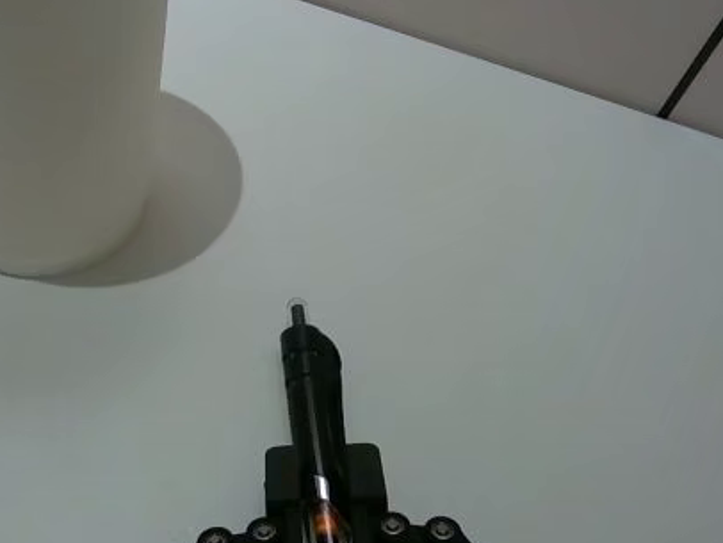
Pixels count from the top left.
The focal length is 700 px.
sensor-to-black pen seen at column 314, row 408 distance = 171 mm
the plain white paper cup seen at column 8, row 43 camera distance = 136 mm
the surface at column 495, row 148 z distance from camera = 267 mm
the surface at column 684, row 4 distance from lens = 273 mm
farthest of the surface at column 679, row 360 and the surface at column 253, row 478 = the surface at column 679, row 360
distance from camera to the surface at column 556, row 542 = 190 mm
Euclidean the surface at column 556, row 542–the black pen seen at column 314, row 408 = 76 mm
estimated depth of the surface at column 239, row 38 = 281 mm
